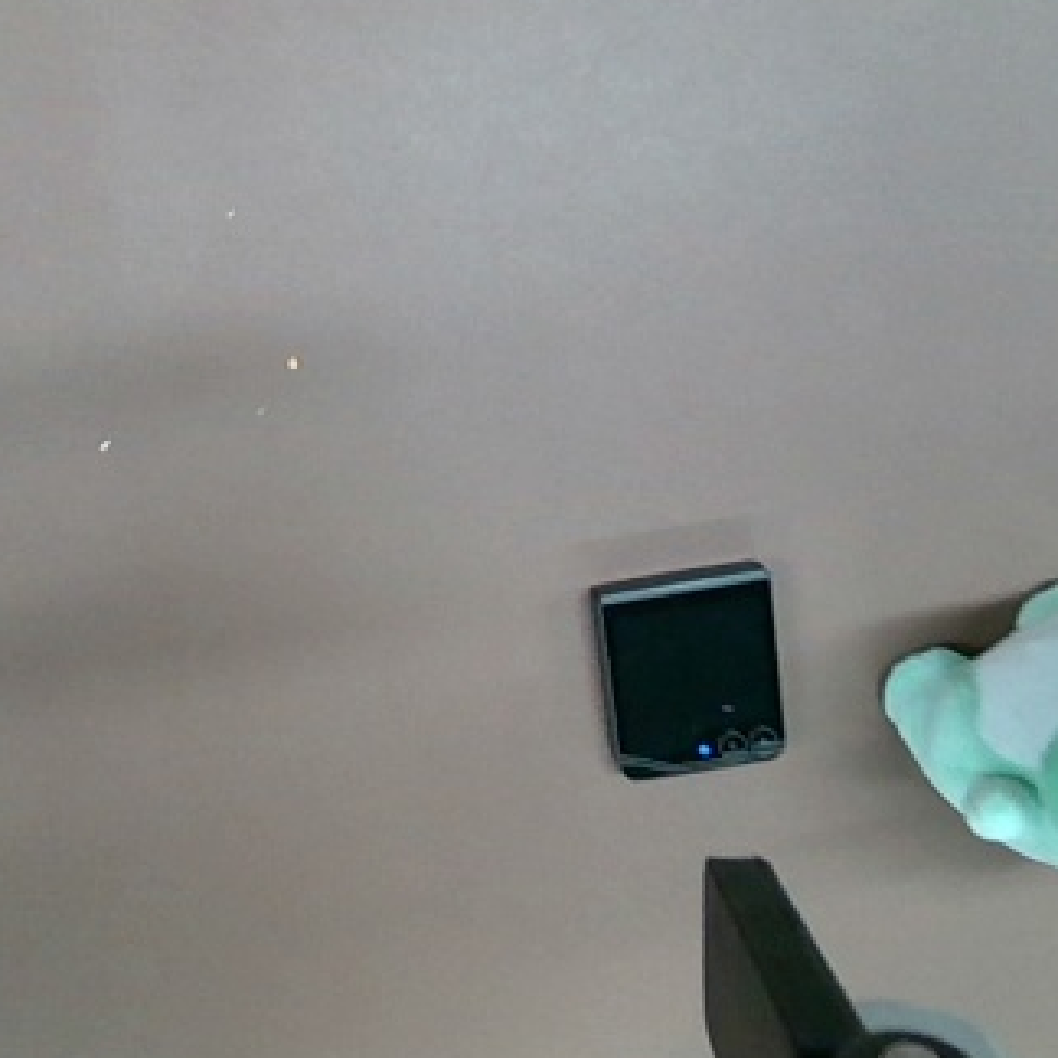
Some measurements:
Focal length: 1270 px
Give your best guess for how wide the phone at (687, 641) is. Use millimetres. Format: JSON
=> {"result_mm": 70}
